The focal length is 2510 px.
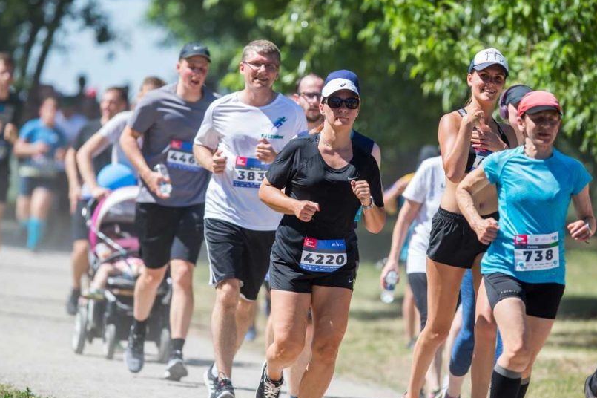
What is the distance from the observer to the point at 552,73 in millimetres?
21399

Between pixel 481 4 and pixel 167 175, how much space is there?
173 inches

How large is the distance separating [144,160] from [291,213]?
557cm

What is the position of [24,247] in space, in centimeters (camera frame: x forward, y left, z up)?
(4602, 501, -89)

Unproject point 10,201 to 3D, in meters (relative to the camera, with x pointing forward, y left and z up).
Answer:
(78.42, 8.97, -0.08)

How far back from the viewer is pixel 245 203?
1727 cm

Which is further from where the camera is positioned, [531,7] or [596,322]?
[596,322]

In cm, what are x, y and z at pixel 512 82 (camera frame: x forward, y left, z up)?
(2245, -191, 104)

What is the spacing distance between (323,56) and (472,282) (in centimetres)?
1454

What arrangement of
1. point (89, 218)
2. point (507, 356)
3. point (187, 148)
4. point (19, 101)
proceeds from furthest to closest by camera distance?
point (19, 101) > point (89, 218) > point (187, 148) > point (507, 356)

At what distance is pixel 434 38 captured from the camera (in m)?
23.2

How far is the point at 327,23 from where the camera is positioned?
30302 mm

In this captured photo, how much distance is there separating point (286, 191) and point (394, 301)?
77.5 ft

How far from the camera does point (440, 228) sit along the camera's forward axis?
15.0m

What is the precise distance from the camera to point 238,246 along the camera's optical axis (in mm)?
17251

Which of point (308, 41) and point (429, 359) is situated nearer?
point (429, 359)

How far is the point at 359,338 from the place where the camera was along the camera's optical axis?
94.9 ft

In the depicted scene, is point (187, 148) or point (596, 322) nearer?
point (187, 148)

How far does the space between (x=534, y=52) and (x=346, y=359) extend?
187 inches

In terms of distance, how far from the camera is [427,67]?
78.0 ft

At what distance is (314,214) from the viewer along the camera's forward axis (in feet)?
46.9

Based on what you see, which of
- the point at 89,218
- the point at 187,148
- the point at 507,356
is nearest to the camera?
the point at 507,356

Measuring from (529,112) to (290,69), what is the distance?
18.1 m
